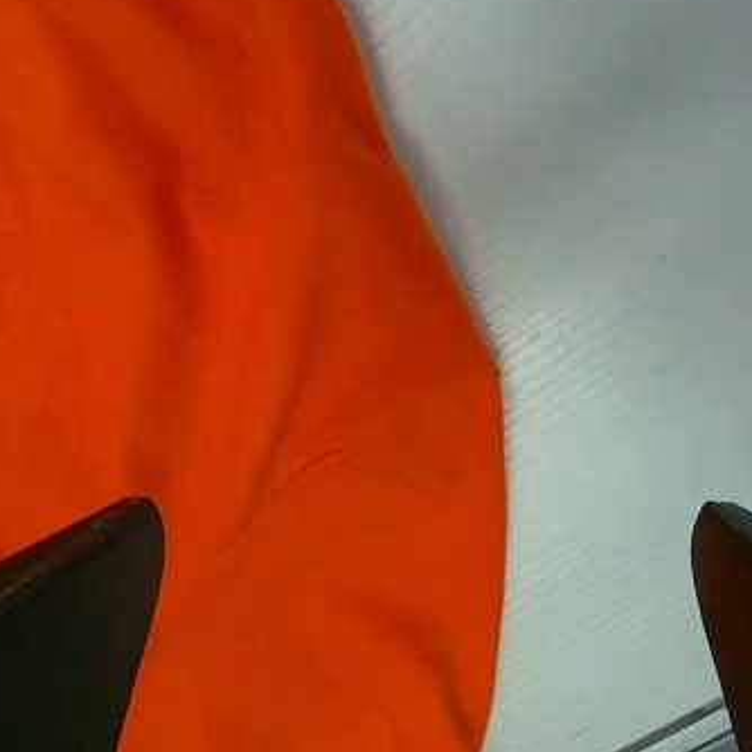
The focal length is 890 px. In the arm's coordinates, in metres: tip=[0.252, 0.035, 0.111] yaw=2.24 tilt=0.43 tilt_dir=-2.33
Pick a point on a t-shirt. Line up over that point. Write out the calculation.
T-shirt: at (68, 235)
Where the gripper would land: (439, 307)
Error right in the picture: about -0.101 m
Error up in the picture: about 0.017 m
Picture right, in the arm's axes = (cos(yaw), sin(yaw)) = (cos(2.24), sin(2.24)) = (-0.620, 0.784)
Picture up, in the arm's axes = (-sin(yaw), cos(yaw)) = (-0.784, -0.620)
Move = error right * picture right + error up * picture up = -0.101 * (-0.620, 0.784) + 0.017 * (-0.784, -0.620) = (0.049, -0.090) m
New position = tip + move = (0.252, 0.035) + (0.049, -0.090) = (0.301, -0.055) m
Distance to move = sqrt(0.049^2 + (-0.090)^2) = 0.102 m
Lined up to begin with (within 0.02 m)? 0.102 >= 0.02, so no
